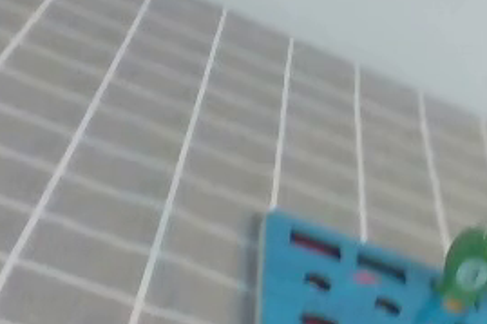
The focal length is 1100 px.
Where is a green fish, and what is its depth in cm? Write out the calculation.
Position in the image: (471, 266)
Edge pixels: (457, 311), (484, 228)
Apparent span = sqrt((484 - 457)^2 + (311 - 228)^2) = 87 px
True span ≈ 4.1 cm
Distance = focal length * true span / apparent span = 1100 * 4.1 / 87 = 51.8 cm
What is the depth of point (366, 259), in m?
0.506
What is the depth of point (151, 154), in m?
0.518
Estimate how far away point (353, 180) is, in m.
0.593
